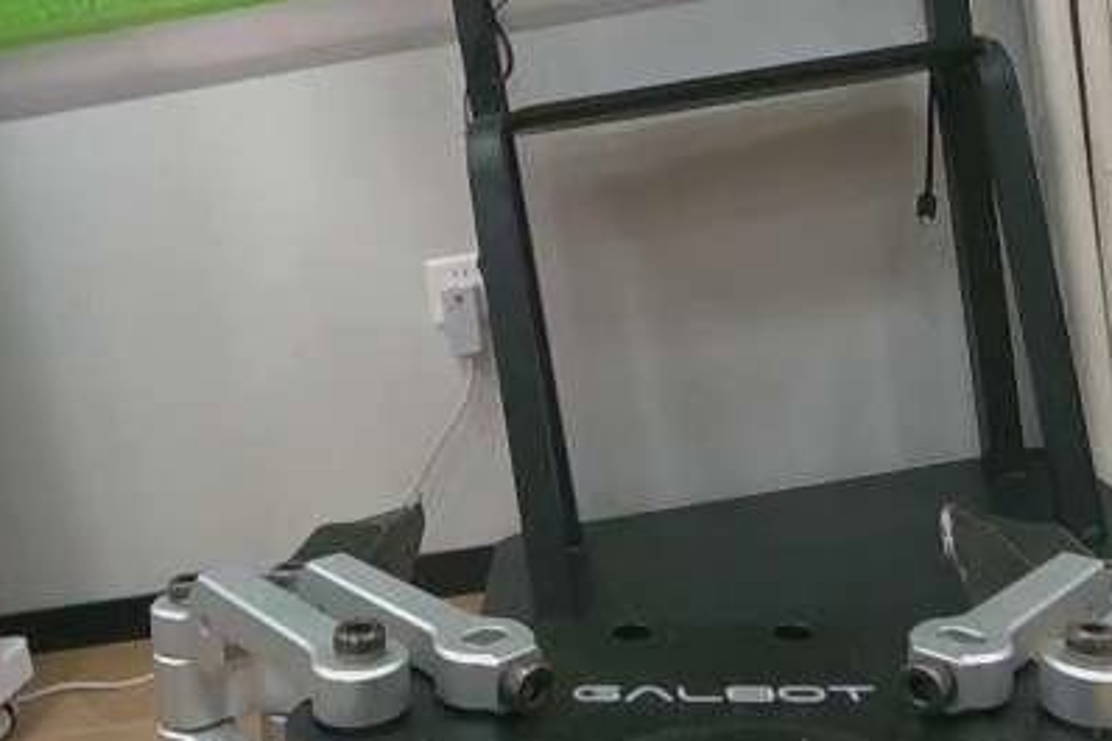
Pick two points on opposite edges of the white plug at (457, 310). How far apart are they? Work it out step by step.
True span ≈ 12.2 cm
Opposite edges: (450, 259), (465, 356)
Span in the image = √((465 - 450)² + (356 - 259)²) = 98 px
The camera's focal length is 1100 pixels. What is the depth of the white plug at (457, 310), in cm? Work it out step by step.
Distance from the camera = focal length · true span / span in the image = 1100 · 12.2 / 98 = 136.9 cm
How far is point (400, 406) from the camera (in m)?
1.390
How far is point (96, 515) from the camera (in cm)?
141.5
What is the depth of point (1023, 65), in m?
1.301
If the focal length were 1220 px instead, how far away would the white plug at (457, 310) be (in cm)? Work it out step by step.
Distance from the camera = focal length · true span / span in the image = 1220 · 12.2 / 98 = 151.9 cm
